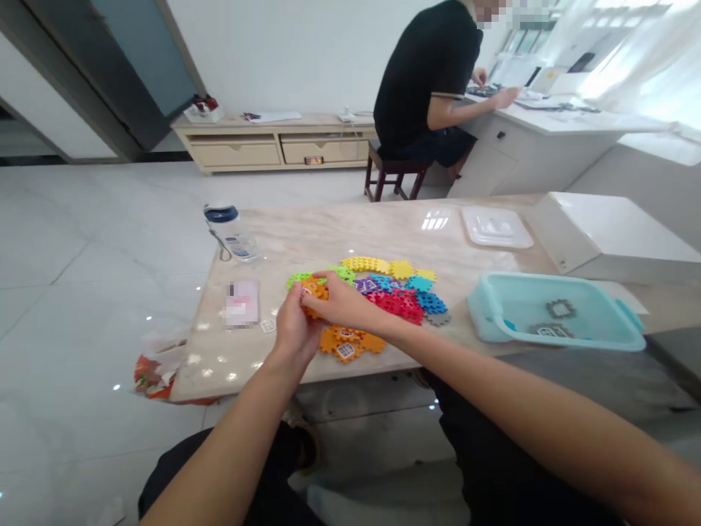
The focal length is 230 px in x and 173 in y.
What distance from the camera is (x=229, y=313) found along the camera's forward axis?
529mm

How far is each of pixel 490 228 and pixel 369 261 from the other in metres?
0.47

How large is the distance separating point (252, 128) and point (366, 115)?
781 millimetres

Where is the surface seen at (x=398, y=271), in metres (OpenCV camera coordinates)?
(0.129, 0.030, 0.625)

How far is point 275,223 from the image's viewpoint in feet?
2.49

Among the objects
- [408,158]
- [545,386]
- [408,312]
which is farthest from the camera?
[408,158]

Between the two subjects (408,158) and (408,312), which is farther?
(408,158)

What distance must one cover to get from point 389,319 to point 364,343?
0.23 m

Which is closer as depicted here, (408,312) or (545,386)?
(545,386)

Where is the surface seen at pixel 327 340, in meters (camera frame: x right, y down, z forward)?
(-0.047, 0.212, 0.481)

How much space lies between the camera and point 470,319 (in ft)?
1.76

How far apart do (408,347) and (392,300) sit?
0.26 metres

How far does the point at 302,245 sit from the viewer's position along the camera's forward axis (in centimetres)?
68.6

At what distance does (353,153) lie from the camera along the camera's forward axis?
1804mm

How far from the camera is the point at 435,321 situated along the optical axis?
0.52 meters

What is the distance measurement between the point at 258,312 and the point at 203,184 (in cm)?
181.9

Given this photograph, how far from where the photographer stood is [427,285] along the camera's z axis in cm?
57.4

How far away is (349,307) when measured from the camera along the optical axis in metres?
0.31

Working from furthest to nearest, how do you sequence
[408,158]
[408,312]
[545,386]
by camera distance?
[408,158] > [408,312] > [545,386]

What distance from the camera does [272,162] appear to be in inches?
66.97

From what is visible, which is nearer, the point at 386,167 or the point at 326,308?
the point at 326,308

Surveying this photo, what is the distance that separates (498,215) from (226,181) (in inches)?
75.09

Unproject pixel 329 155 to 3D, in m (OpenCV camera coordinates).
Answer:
(-0.164, -1.112, 1.785)
